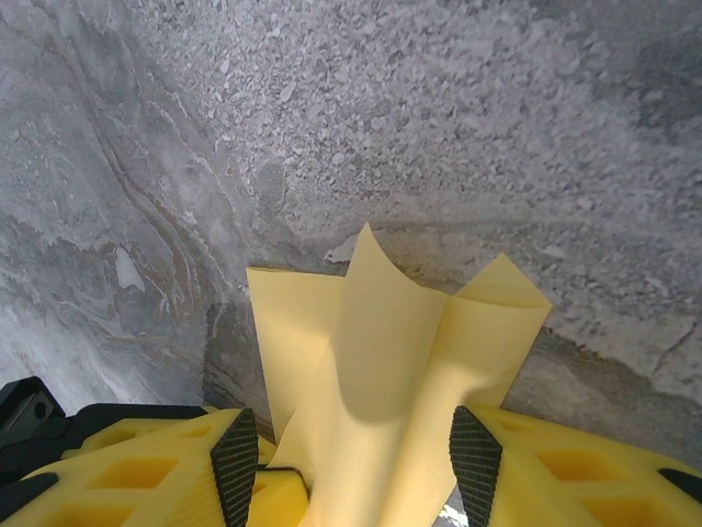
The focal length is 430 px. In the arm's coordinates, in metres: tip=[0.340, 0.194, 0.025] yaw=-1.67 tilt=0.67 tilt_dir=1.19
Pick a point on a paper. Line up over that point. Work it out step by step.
Paper: pixel (371, 356)
Going straight down, the gripper lands at: (380, 406)
Offset right in the picture ≈ -0.003 m
Offset up in the picture ≈ 0.013 m
Picture right, in the arm's axes = (cos(yaw), sin(yaw)) = (cos(-1.67), sin(-1.67)) = (-0.099, -0.995)
Picture up, in the arm's axes = (-sin(yaw), cos(yaw)) = (0.995, -0.099)
Move = offset right × picture right + offset up × picture up = -0.003 × (-0.099, -0.995) + 0.013 × (0.995, -0.099) = (0.013, 0.002) m
Goal = tip + move = (0.340, 0.194) + (0.013, 0.002) = (0.353, 0.196) m
Length of the move = √(0.013² + 0.002²) = 0.013 m
Lined up to begin with (within 0.02 m)? 0.013 < 0.02, so yes
